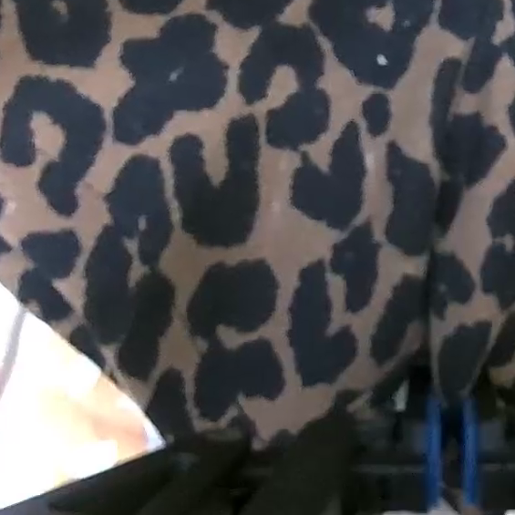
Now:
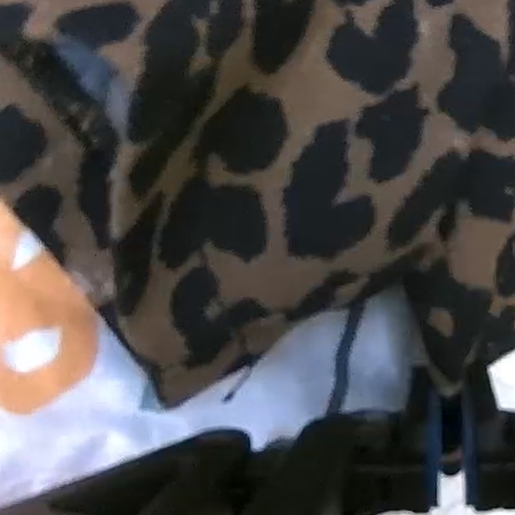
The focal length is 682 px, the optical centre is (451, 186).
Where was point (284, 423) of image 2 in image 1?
hidden
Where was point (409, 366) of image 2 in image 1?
hidden
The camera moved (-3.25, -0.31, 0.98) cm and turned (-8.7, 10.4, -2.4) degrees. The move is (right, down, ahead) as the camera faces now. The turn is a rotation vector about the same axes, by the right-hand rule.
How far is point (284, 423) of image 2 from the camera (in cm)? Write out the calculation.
Match in image 1: hidden, so can't triangulate
Depth ≈ 12.8 cm
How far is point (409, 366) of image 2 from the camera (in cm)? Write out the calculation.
Match in image 1: hidden, so can't triangulate
Depth ≈ 14.3 cm
